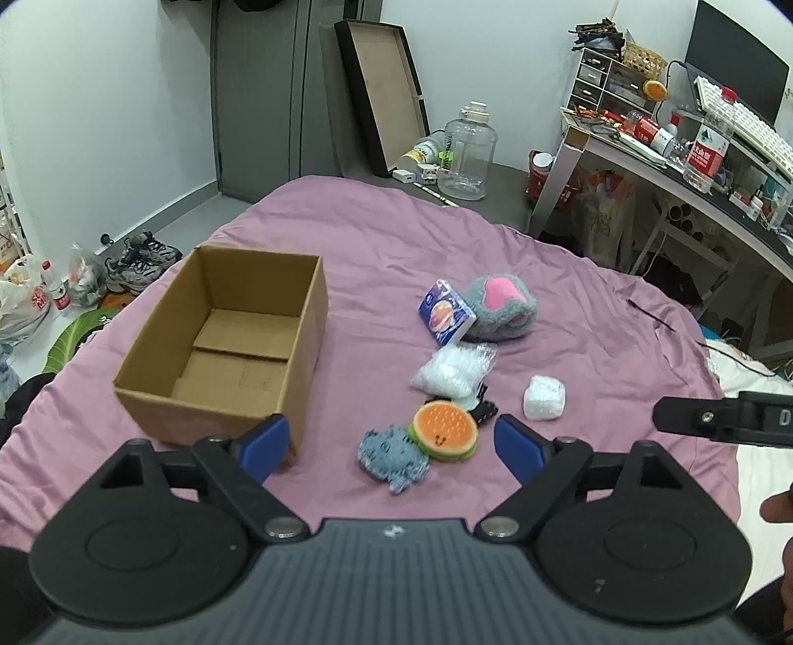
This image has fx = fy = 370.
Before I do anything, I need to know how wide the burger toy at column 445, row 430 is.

6.3 cm

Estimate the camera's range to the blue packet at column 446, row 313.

42.3 cm

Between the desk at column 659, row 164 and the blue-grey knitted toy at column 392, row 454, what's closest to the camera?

The blue-grey knitted toy

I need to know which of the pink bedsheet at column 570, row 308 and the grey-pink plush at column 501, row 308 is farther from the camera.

The pink bedsheet

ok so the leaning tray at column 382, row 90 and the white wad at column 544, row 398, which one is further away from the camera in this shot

The leaning tray

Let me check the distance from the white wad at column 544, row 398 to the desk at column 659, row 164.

50.0 cm

